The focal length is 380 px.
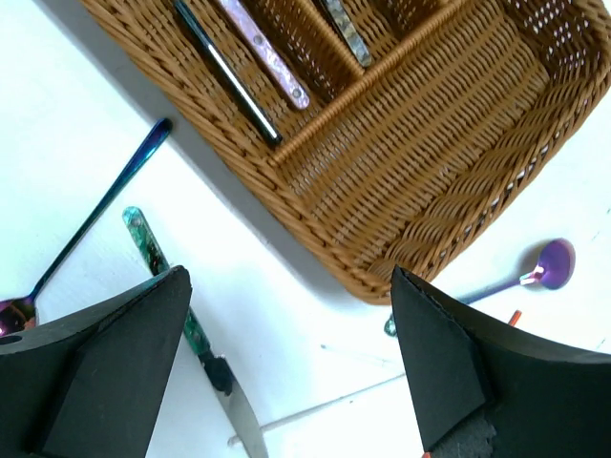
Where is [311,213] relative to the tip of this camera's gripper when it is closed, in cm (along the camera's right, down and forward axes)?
(1.1, -3.3, 13.8)

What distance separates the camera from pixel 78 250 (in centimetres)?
25.8

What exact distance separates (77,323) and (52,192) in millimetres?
212

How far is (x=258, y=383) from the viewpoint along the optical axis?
0.285 metres

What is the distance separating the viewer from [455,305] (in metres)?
0.102

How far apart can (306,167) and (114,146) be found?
139 millimetres

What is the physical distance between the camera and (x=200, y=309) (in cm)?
27.6

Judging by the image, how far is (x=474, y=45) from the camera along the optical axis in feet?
1.042

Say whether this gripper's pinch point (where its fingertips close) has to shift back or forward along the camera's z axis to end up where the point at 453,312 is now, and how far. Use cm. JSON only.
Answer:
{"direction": "back", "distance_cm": 5.3}

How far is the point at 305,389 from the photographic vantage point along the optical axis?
11.55 inches

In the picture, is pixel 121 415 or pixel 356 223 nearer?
pixel 121 415

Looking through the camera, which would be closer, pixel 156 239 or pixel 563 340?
pixel 156 239

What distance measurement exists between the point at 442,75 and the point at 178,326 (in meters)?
0.292

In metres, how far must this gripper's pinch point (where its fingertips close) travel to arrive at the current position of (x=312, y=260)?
0.145

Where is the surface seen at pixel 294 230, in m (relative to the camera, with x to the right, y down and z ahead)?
(-0.007, -0.003, 0.230)

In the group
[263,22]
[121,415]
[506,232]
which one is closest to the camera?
[121,415]

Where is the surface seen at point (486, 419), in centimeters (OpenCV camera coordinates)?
(3.5, 3.6, 7.2)

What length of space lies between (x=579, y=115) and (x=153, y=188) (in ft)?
1.050

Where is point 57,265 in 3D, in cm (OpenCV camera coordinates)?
(-17.1, 2.1, 25.4)

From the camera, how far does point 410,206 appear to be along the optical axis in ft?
0.995

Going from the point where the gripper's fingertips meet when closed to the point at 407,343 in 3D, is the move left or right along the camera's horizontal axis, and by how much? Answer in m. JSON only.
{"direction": "right", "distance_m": 0.040}

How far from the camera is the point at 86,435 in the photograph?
0.079 metres

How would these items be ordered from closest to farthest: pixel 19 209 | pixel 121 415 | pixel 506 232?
pixel 121 415 → pixel 19 209 → pixel 506 232

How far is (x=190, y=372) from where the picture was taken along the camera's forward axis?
0.274 meters

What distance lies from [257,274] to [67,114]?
0.174 metres

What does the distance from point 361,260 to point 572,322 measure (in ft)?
0.744

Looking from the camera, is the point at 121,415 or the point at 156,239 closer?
the point at 121,415
